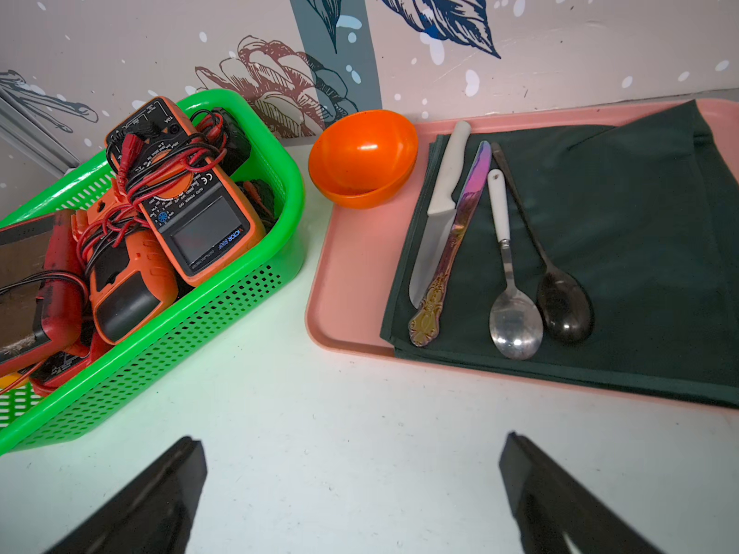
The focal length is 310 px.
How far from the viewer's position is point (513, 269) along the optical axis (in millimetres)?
278

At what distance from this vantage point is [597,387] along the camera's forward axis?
0.783 ft

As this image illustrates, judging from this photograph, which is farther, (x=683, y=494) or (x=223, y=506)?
(x=223, y=506)

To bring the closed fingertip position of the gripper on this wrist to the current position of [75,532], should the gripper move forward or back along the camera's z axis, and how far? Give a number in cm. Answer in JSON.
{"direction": "back", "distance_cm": 3.6}

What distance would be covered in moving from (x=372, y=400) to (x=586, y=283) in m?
0.20

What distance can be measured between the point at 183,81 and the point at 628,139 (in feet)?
1.79

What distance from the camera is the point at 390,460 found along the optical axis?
0.790 feet

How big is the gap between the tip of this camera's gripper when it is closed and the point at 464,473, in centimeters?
17.4

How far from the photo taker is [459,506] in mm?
222

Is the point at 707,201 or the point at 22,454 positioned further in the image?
the point at 22,454

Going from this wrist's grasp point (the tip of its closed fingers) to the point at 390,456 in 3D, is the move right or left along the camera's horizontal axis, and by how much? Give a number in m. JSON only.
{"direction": "right", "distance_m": 0.022}

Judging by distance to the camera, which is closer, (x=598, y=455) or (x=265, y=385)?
(x=598, y=455)

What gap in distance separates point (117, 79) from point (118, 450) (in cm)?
47.8

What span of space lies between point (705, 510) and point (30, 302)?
50.2cm

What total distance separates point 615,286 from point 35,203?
1.920 feet

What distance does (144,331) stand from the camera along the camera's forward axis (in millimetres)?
218

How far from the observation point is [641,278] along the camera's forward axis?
0.834ft

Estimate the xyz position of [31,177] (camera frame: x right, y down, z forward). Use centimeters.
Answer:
(-63.2, -17.4, 53.7)

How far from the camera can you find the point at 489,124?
0.36 meters

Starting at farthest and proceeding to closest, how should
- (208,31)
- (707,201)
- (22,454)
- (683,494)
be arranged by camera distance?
(208,31) → (22,454) → (707,201) → (683,494)

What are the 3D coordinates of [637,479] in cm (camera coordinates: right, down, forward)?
(17.2, 12.2, 21.3)

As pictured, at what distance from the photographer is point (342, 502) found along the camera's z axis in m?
0.23

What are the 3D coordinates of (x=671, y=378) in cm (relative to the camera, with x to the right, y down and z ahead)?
(20.1, 6.3, 22.1)

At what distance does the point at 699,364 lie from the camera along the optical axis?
0.22 m

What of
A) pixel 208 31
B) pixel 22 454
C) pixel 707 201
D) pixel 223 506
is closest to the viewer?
pixel 223 506

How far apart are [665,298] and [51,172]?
92.2cm

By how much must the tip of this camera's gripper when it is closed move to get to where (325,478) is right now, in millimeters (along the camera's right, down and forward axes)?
(-29, 98, 148)
